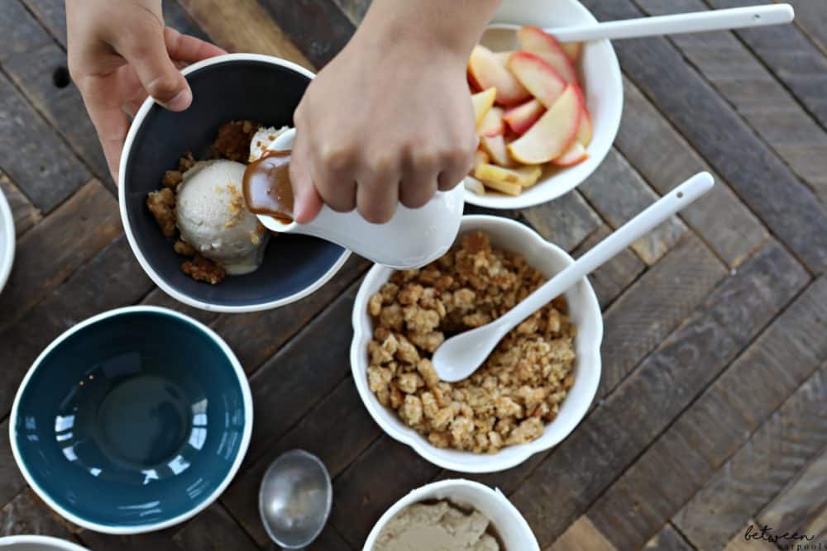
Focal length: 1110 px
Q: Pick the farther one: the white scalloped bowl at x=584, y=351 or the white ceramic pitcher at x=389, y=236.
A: white scalloped bowl
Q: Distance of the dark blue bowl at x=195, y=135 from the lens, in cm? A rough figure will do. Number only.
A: 58
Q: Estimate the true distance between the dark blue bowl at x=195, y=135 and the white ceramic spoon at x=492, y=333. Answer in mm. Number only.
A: 197
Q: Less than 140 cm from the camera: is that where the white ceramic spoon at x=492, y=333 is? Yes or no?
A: Yes.
